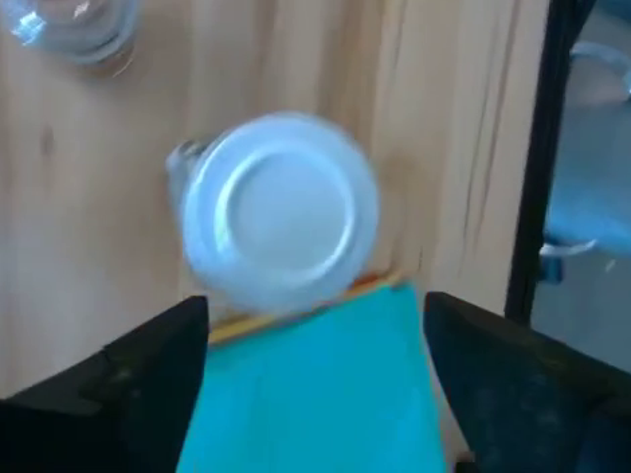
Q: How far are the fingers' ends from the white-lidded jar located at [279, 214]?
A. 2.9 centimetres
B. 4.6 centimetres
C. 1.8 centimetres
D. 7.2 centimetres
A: A
